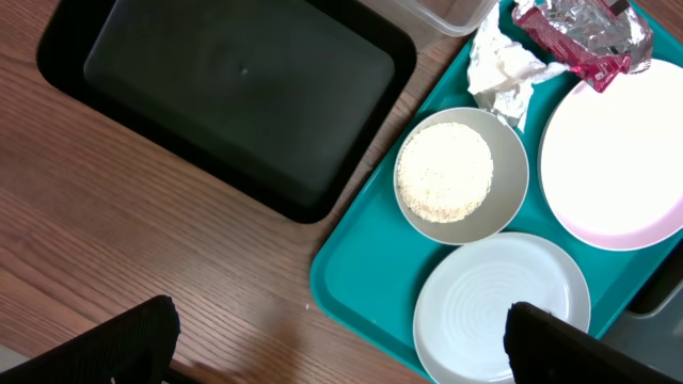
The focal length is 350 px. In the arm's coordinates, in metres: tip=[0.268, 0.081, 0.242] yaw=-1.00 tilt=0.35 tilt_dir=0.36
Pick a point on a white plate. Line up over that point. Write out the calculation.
White plate: pixel (510, 268)
Where the gripper would land: (321, 197)
Gap right in the picture ≈ 0.196 m
Gap up in the picture ≈ -0.072 m
Picture right, in the arm's axes = (cos(yaw), sin(yaw)) = (cos(-1.00), sin(-1.00)) = (0.540, -0.841)
Picture up, in the arm's axes = (-sin(yaw), cos(yaw)) = (0.841, 0.540)
Move = gap right × picture right + gap up × picture up = 0.196 × (0.540, -0.841) + (-0.072) × (0.841, 0.540) = (0.045, -0.204) m
Target = tip + move = (0.268, 0.081) + (0.045, -0.204) = (0.313, -0.123) m
Distance to move = √(0.045² + (-0.204)²) = 0.209 m
Lined up already (within 0.02 m)? 0.209 ≥ 0.02, so no
